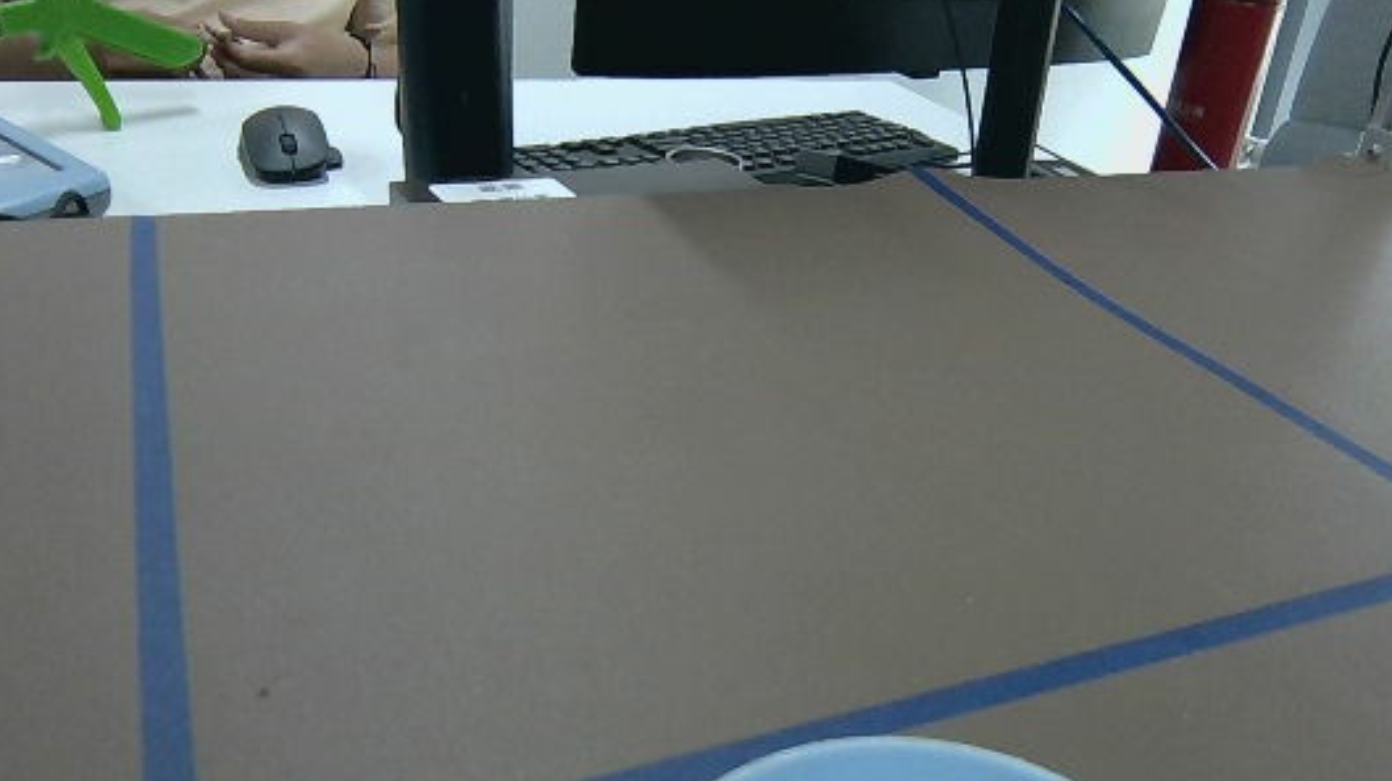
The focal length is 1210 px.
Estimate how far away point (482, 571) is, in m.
0.336
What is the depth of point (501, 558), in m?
0.341
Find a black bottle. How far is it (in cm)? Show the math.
Position in the image: (453, 17)
Edges: (399, 34), (512, 32)
Size in pixels = sqrt((512 - 399)^2 + (34 - 32)^2) = 113 px
Real size: about 6.8 cm
Depth = focal length * real size / size in pixels = 1210 * 6.8 / 113 = 72.8 cm
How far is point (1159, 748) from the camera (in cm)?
29.9
